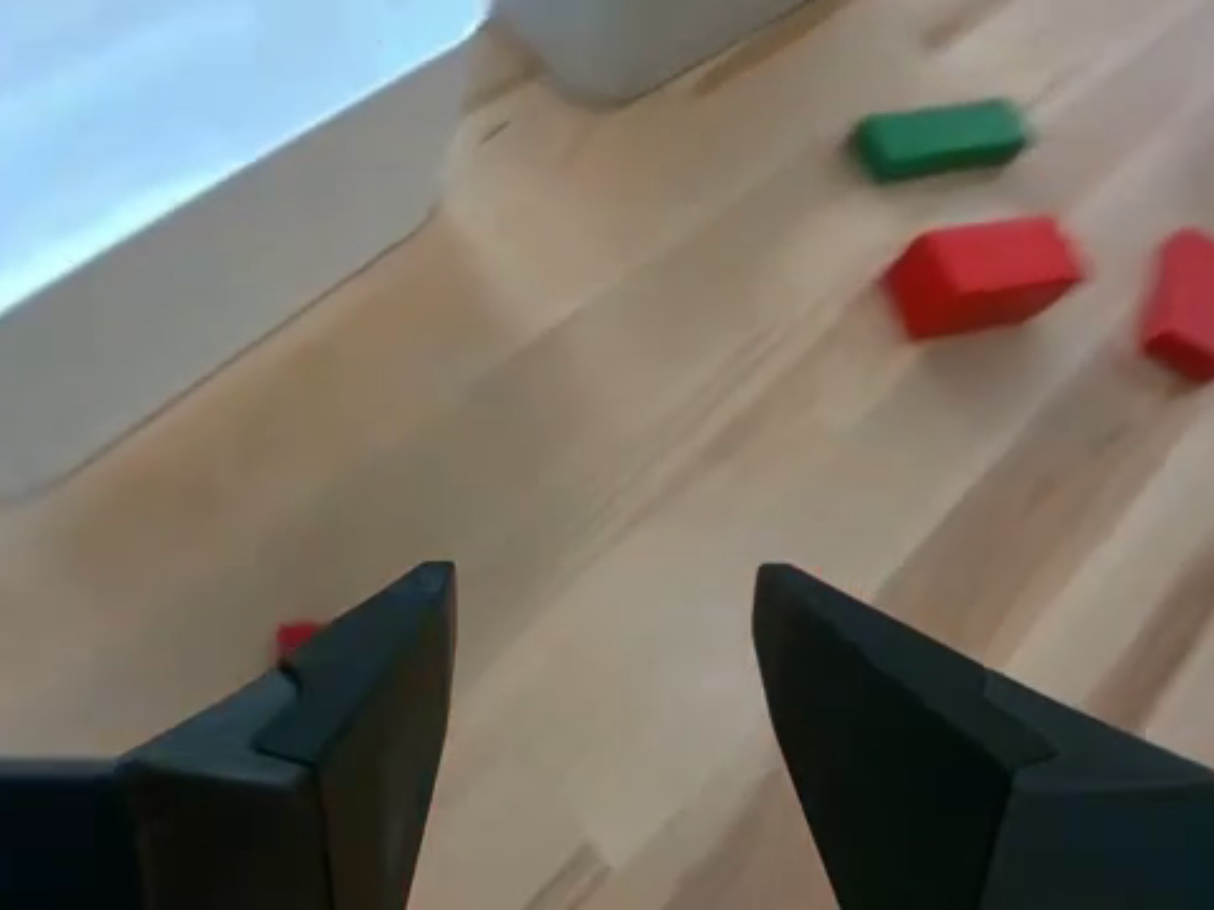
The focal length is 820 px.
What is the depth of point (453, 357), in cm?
26.0
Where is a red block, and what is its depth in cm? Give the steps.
Pixel: (980, 276)
Opposite edges: (892, 292), (1079, 257)
Span in the image = sqrt((1079 - 892)**2 + (292 - 257)**2) = 190 px
Actual span ~ 6.6 cm
Distance from the camera = focal length * actual span / span in the image = 820 * 6.6 / 190 = 28.5 cm
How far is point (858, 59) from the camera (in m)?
0.35
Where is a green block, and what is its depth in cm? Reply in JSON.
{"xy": [962, 137], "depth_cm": 32.7}
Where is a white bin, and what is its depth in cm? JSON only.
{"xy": [59, 188], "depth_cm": 25.9}
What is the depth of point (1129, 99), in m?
0.38
